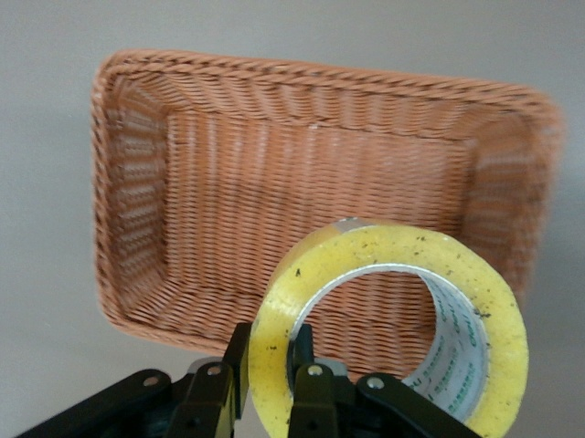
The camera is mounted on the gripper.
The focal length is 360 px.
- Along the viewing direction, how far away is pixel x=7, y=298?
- 0.418 m
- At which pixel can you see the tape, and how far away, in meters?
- x=490, y=306, 0.131 m
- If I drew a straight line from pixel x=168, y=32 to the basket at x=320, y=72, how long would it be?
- 0.163 m
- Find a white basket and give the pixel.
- no white basket visible
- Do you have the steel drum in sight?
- no
